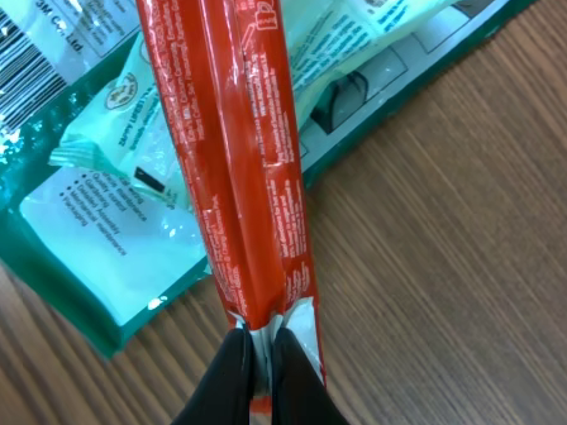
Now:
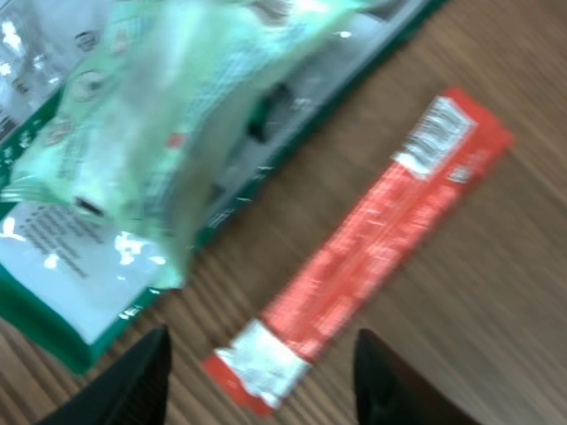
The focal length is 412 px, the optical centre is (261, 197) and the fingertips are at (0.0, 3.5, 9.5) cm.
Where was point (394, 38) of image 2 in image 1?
[477, 34]
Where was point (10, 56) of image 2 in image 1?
[68, 8]
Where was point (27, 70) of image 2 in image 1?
[83, 25]
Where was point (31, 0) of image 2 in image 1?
out of view
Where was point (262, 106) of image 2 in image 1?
[332, 93]
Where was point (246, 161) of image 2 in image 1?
[308, 149]
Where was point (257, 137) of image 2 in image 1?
[323, 125]
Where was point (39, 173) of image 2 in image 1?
[95, 138]
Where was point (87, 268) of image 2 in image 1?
[127, 245]
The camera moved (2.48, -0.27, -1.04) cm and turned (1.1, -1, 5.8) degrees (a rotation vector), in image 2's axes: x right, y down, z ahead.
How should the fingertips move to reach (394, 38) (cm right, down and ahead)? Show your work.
Same point in image 1: (477, 34)
Lens distortion: small
With the camera's turn undone = (477, 34) rotated by (-1.1, 1, -5.8) degrees = (467, 20)
Parallax in x = 467 − 394 = 73 px
Pixels from centre = 467 − 261 = 206 px
Depth = (focal length × move right − pixels from centre × move ahead) / parallax = (412 × 2.48 − 206 × (-1.04)) / 73 = (1021.76 − (-214.24)) / 73 = 1236 / 73 = 16.9 cm
Right of the camera = (x − centre x) × depth / focal length = (394 − 261) × 16.9 / 412 = 5.5 cm
Down from the camera = (y − centre y) × depth / focal length = (38 − 197) × 16.9 / 412 = -6.5 cm
Offset = (right, down, depth) − fingertips = (5.5, -6.5, 16.9) − (0.0, 3.5, 9.5) = (5.5, -10.0, 7.4) cm
Between the fingers? no
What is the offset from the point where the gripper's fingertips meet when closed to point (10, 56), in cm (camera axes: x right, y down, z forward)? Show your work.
Same point in image 1: (68, 8)
Lens distortion: small
With the camera's turn undone = (68, 8) rotated by (-1.1, 1, -5.8) degrees = (61, 39)
Parallax in x = 61 − 10 = 51 px
Pixels from centre = 61 − 261 = -200 px
Depth = (focal length × move right − pixels from centre × move ahead) / parallax = (412 × 2.48 − (-200) × (-1.04)) / 51 = (1021.76 − 208) / 51 = 813.76 / 51 = 16.0 cm
Right of the camera = (x − centre x) × depth / focal length = (10 − 261) × 16.0 / 412 = -9.7 cm
Down from the camera = (y − centre y) × depth / focal length = (56 − 197) × 16.0 / 412 = -5.5 cm
Offset = (right, down, depth) − fingertips = (-9.7, -5.5, 16.0) − (0.0, 3.5, 9.5) = (-9.7, -9.0, 6.5) cm
Between the fingers? no
